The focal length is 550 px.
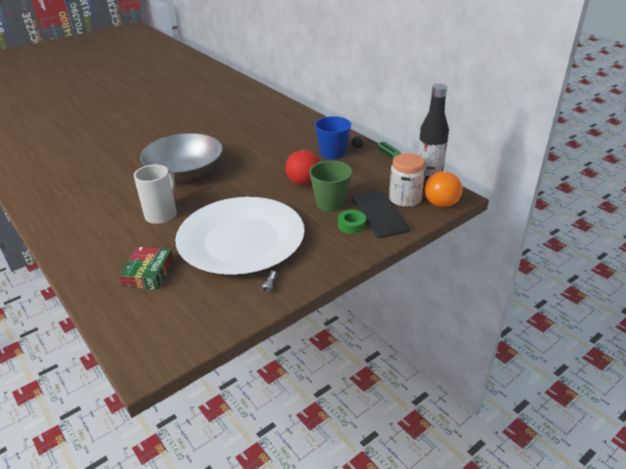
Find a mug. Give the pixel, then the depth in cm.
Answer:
(156, 192), 109.1 cm

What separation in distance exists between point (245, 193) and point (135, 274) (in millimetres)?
338

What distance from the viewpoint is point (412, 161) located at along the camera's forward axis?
3.661 feet

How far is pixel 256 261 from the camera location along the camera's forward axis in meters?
1.016

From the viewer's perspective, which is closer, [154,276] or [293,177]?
[154,276]

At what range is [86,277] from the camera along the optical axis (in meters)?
1.005

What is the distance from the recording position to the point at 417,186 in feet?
3.685

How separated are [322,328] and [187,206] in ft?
3.604

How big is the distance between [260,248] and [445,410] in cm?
110.8

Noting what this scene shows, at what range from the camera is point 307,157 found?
1.194 meters

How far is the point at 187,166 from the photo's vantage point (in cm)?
131.0

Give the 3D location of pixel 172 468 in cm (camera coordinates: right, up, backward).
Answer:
(-43.4, -72.5, -169.6)

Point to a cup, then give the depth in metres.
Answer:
(331,191), 1.110 metres

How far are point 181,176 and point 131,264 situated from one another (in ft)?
0.935

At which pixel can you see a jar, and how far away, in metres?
(407, 180), 1.111 metres

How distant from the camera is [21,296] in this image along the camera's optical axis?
2.339m

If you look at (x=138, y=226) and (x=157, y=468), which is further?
(x=157, y=468)

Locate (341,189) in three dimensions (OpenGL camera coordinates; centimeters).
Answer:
(5.9, 9.3, -111.2)

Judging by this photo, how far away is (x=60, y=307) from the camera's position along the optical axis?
2280 mm

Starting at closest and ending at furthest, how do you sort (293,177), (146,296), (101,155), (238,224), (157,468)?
1. (146,296)
2. (238,224)
3. (293,177)
4. (101,155)
5. (157,468)
